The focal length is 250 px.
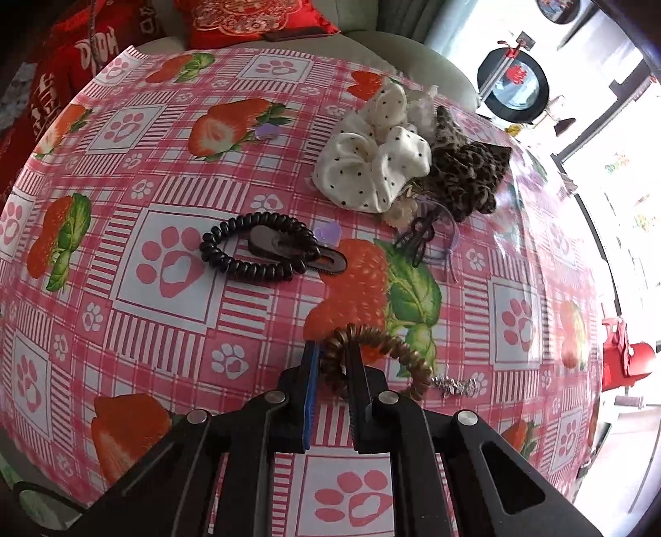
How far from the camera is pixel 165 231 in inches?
5.10

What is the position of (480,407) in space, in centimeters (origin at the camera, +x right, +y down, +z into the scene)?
(10.1, 8.6, 13.8)

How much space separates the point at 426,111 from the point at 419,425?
0.622 ft

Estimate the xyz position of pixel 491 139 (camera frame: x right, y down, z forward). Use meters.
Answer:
(0.207, -0.187, 0.248)

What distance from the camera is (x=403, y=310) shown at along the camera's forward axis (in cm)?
14.7

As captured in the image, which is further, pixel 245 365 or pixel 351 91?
pixel 351 91

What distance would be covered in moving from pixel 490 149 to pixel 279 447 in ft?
0.89

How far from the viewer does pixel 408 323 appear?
0.14 m

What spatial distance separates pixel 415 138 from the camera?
13.5 cm

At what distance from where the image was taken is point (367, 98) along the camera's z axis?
0.695ft

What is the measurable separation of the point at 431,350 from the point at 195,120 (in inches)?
9.96

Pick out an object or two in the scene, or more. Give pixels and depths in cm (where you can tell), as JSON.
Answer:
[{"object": "black clip", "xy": [331, 260], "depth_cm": 14.6}, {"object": "leopard scrunchie", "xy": [467, 182], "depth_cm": 16.2}, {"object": "white dotted scrunchie", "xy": [372, 165], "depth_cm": 13.9}, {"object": "purple elastic", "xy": [448, 248], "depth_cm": 17.0}, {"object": "brown spiral hair tie", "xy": [397, 351]}, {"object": "black spiral hair tie", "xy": [252, 248]}]

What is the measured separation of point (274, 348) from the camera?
0.12 meters

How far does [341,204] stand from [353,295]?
56mm

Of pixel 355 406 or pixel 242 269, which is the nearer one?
pixel 355 406

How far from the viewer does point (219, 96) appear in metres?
0.18

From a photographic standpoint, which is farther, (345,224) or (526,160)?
(526,160)

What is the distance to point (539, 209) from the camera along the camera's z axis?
0.23 m
